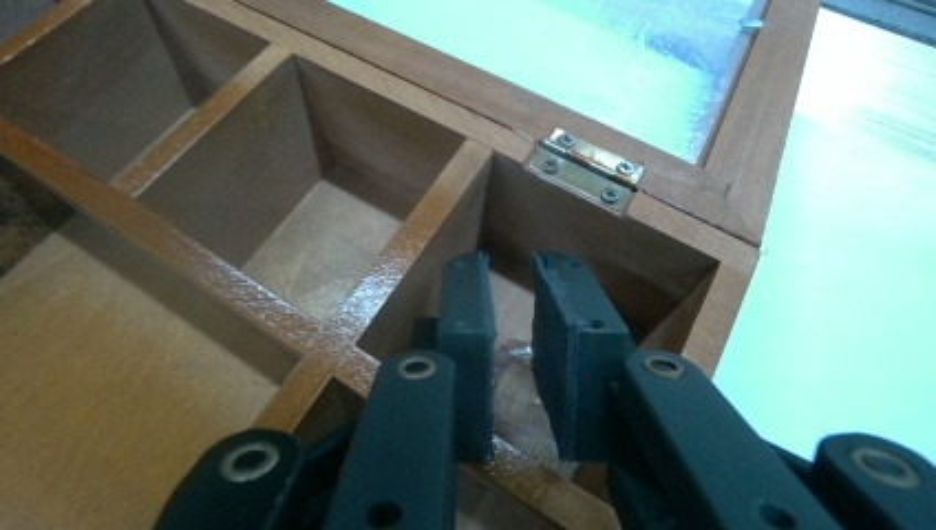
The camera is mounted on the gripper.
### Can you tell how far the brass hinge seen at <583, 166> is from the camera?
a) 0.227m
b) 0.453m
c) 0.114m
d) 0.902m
c

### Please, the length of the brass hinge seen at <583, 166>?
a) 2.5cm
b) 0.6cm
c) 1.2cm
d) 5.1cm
a

